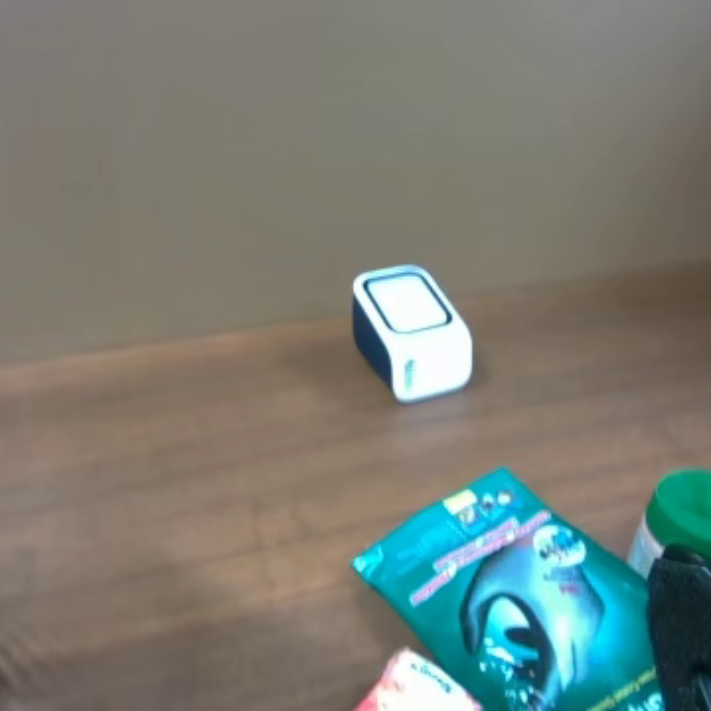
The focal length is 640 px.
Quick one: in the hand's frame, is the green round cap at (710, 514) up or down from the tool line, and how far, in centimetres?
Shift 18.1 cm down.
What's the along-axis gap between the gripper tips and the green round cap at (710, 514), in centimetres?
23.1 cm ahead.
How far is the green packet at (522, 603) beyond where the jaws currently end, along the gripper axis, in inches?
The green packet at (522, 603): 8.1 in.
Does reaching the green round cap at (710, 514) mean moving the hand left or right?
Right for the green round cap at (710, 514).
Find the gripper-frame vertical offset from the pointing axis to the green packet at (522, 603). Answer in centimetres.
Go 22.7 cm down.
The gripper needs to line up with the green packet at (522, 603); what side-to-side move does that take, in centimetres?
Just about 12.1 cm right.
